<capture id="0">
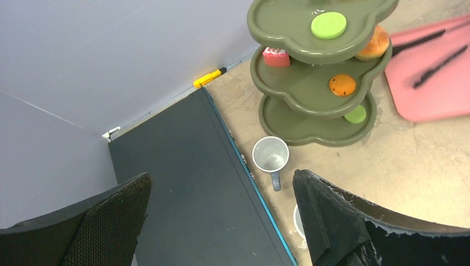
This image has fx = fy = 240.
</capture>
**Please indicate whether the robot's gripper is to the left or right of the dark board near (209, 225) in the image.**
right

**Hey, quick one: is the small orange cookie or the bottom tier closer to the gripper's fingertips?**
the small orange cookie

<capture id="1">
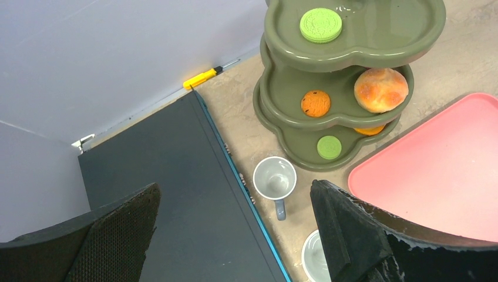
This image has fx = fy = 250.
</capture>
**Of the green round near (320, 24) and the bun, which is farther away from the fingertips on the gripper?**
the bun

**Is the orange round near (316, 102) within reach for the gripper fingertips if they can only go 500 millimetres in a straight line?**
yes

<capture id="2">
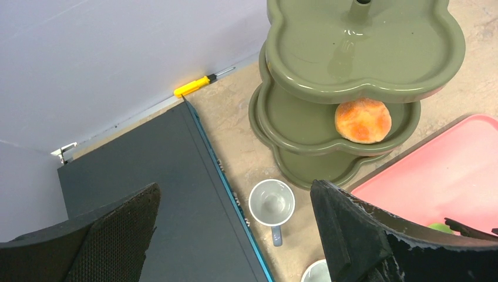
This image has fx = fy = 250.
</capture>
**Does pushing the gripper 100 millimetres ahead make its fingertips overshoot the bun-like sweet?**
no

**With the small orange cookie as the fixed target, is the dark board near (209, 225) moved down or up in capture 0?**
up

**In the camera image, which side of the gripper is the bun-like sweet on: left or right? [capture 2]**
right

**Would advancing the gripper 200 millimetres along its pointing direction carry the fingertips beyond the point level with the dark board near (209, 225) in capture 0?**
yes

